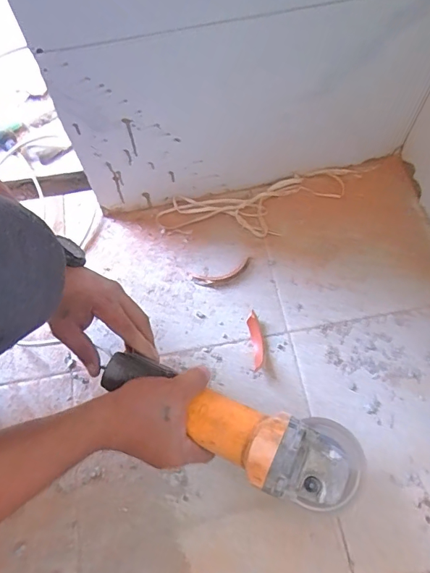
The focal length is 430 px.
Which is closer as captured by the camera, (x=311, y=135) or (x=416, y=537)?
(x=416, y=537)

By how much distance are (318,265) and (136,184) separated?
29.8cm

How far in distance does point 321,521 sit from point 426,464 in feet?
0.488

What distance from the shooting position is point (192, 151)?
608mm

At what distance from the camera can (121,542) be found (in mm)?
500

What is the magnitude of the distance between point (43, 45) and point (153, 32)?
11.0 centimetres

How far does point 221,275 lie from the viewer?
0.634m

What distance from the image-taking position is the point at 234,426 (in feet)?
1.344

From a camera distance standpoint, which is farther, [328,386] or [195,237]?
[195,237]

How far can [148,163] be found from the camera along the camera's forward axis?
612mm

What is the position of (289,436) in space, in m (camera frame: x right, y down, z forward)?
(0.067, 0.135, 0.388)

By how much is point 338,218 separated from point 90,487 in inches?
20.49

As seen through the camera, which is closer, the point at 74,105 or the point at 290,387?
the point at 74,105

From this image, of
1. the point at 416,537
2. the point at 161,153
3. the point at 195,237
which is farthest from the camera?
the point at 195,237

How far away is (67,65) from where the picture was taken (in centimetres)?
45.3

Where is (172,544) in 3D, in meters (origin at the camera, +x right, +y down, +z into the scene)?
(-0.049, 0.298, 0.498)

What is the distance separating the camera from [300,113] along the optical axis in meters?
0.602

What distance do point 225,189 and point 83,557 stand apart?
1.761 ft

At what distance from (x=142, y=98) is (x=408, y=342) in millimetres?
468

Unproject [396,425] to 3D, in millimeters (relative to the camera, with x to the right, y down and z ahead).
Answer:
(229, 176, 546)

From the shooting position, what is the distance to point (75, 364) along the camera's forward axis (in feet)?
1.930

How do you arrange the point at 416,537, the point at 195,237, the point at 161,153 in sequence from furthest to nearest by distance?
1. the point at 195,237
2. the point at 161,153
3. the point at 416,537

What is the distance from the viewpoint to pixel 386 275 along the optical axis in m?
0.642
